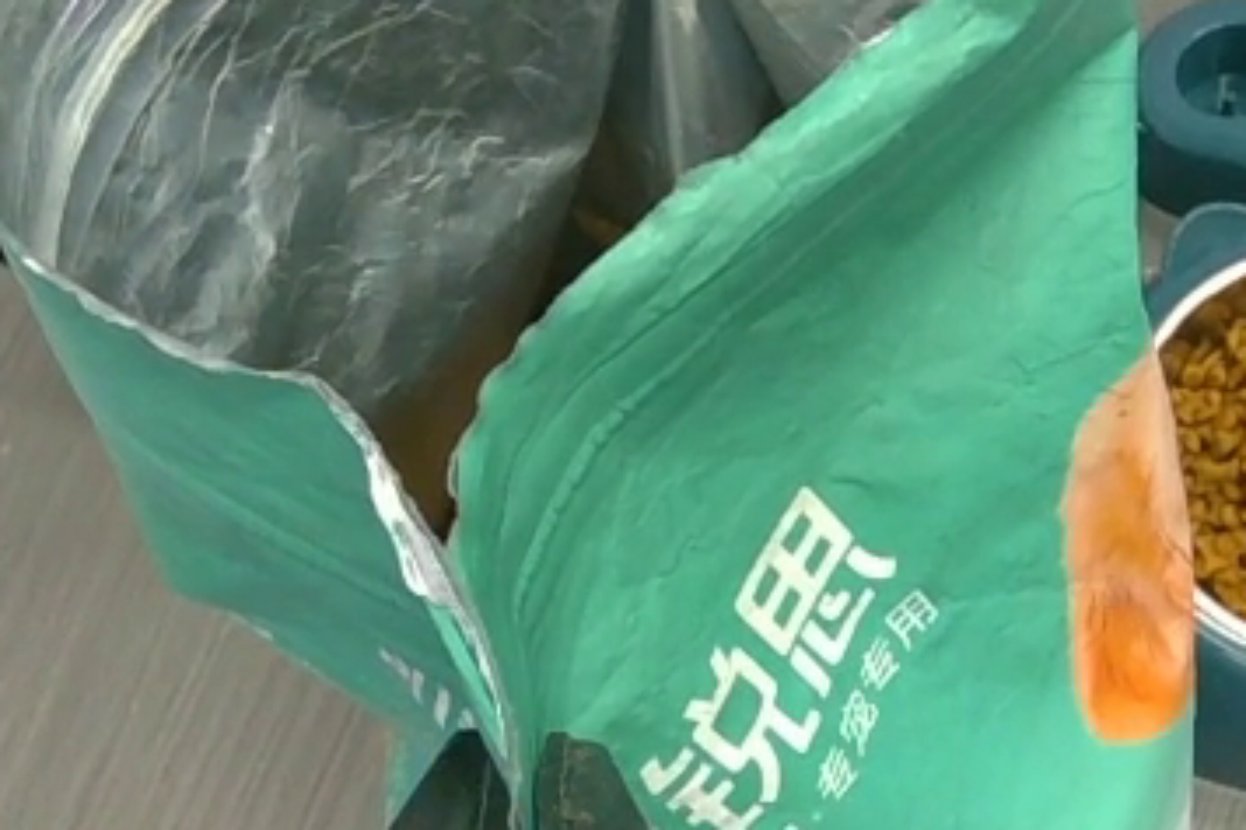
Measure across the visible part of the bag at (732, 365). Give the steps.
Actual size ≈ 12.5 cm
Opposite edges: (64, 365), (1153, 365)
Size in pixels = 1153 - 64 = 1089 px
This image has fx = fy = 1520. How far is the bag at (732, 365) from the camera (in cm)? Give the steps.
Depth = focal length × actual size / size in pixels = 1520 × 12.5 / 1089 = 17.4 cm
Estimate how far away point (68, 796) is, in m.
0.57
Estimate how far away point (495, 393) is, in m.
0.14
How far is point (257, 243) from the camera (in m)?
0.18
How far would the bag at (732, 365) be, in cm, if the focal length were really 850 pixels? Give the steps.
Depth = focal length × actual size / size in pixels = 850 × 12.5 / 1089 = 9.8 cm
